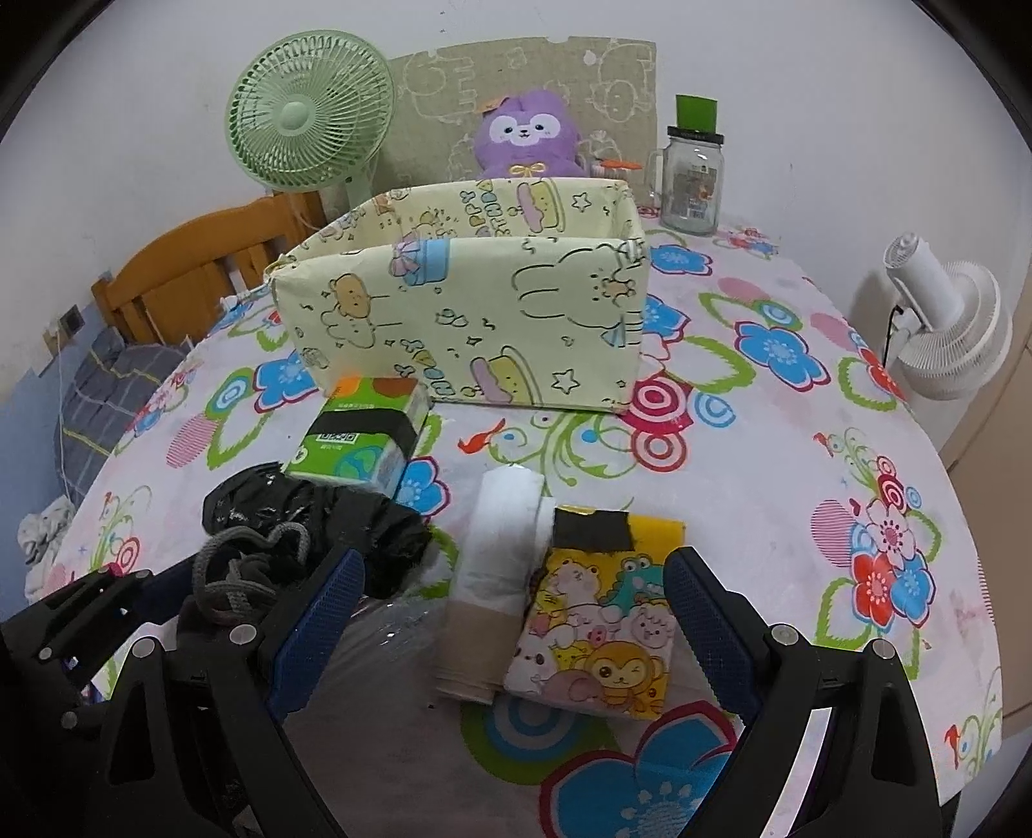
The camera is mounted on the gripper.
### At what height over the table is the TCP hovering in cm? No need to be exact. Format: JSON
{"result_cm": 3}

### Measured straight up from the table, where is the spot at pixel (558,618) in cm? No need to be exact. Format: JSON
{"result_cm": 2}

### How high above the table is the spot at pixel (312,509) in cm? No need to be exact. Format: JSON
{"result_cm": 3}

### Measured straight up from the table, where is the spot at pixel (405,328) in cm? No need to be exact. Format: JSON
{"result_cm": 6}

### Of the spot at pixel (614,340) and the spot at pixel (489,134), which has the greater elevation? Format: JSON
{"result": "spot at pixel (489,134)"}

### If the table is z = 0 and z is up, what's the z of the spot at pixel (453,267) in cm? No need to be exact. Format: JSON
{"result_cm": 9}

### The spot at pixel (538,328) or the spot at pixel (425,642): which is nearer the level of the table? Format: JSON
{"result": "spot at pixel (425,642)"}

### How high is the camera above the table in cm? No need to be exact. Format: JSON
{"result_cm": 15}

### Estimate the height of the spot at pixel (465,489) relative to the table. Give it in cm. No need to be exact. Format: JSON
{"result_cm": 0}

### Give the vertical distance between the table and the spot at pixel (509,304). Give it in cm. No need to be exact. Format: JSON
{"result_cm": 7}

